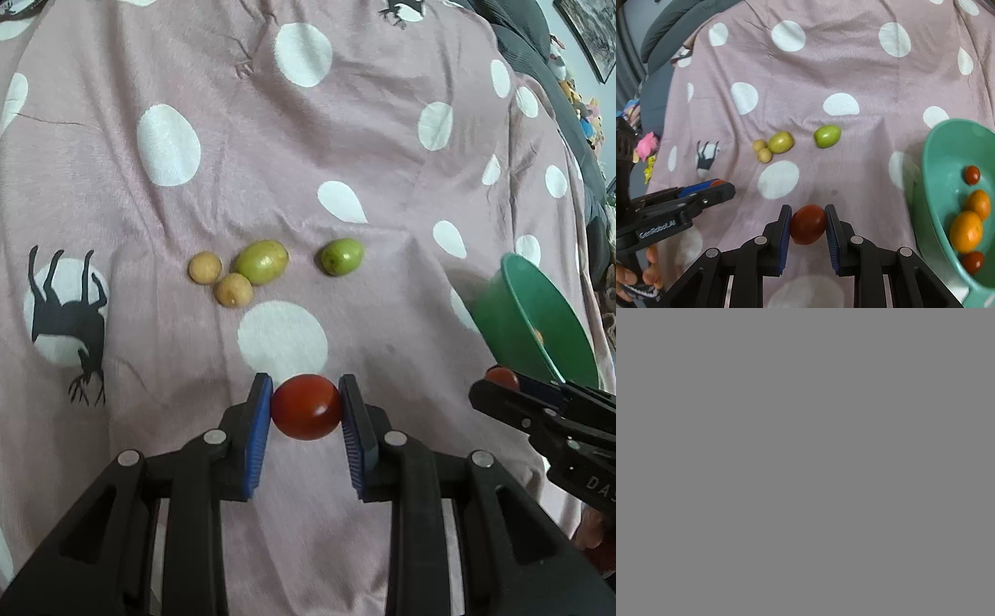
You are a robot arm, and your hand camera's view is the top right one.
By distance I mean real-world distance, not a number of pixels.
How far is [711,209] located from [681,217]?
0.16 metres

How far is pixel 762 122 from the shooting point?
0.30 m

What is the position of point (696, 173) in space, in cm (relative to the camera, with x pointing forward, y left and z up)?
(28.4, 22.5, -3.5)

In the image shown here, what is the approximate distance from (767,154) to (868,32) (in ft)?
0.94

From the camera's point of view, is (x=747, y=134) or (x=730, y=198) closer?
(x=730, y=198)

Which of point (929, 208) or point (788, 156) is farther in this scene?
point (788, 156)

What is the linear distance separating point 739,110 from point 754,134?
62 millimetres

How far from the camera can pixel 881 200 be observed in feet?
0.53

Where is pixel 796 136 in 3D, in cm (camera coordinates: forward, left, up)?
(29.0, 1.7, 3.0)

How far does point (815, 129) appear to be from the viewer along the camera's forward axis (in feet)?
0.92

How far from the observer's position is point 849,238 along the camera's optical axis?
0.256ft

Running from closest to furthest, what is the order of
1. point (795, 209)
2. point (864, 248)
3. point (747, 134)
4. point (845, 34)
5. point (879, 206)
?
point (864, 248) → point (879, 206) → point (795, 209) → point (845, 34) → point (747, 134)

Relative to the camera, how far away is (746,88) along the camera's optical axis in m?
0.30

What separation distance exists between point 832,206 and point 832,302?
91 millimetres

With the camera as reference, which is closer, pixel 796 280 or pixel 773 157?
pixel 796 280

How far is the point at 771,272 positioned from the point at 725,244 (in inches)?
6.33

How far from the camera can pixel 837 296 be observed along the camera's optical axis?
102mm

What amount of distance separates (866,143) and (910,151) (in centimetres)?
6.9

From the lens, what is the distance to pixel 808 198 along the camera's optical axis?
211 millimetres

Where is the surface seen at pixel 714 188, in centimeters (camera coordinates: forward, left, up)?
(13.8, 8.8, -3.1)

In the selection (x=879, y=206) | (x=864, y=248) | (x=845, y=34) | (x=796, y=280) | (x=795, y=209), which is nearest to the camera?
(x=864, y=248)

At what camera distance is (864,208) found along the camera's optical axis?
17.6 centimetres

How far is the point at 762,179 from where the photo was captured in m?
0.26
